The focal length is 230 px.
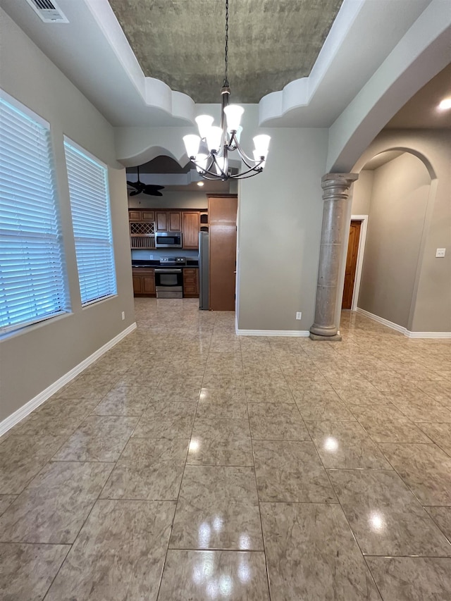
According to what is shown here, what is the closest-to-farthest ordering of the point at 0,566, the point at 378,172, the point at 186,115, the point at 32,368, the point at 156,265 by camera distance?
the point at 0,566
the point at 32,368
the point at 186,115
the point at 378,172
the point at 156,265

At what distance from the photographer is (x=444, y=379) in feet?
7.94

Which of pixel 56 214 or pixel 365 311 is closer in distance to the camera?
pixel 56 214

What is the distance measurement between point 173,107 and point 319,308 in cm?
320

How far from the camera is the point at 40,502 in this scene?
3.90 feet

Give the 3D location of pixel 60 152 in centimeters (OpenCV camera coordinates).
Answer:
(-154, -139, 217)

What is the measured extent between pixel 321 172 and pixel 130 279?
324 centimetres

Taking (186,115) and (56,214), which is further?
(186,115)

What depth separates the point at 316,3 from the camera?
178 cm

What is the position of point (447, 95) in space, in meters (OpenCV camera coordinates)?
(2.29, -2.12, 2.40)

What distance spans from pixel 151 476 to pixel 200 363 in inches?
55.6

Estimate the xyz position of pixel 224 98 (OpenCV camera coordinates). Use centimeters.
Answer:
(-1, -163, 187)

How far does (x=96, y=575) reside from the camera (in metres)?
0.92

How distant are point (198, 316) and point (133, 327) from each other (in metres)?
1.35

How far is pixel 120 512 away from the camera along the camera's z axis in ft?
3.77

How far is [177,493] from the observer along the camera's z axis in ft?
4.08

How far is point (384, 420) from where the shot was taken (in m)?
1.80

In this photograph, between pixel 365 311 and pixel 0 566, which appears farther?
pixel 365 311

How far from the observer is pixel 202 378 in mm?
2379

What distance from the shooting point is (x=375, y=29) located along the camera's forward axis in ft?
5.42

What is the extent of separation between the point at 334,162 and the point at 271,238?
1.17 m

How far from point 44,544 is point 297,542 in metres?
1.12

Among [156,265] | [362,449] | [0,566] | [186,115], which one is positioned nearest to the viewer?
[0,566]
